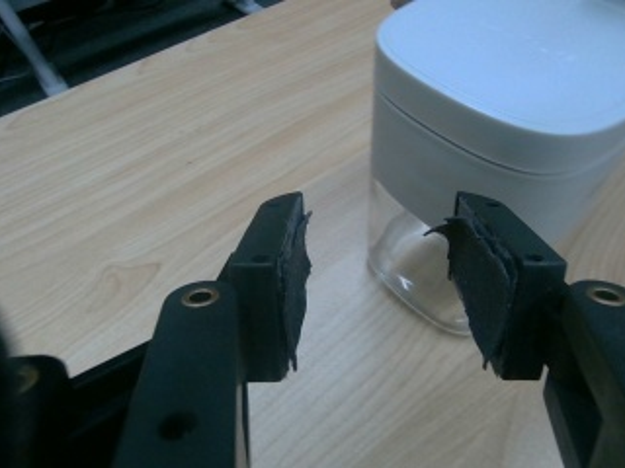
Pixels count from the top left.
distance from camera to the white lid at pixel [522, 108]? Looking through the camera, the white lid at pixel [522, 108] is about 96mm away.
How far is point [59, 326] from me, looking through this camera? The estimated depth of point [59, 326] from the camera is 206mm.
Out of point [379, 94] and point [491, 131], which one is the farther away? Between point [379, 94] and point [491, 131], the object deeper in the scene is point [379, 94].
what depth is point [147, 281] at From the lens, point [147, 281] is about 216mm away.
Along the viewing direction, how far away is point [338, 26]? The camera sees point [338, 26] at a depth of 351mm.
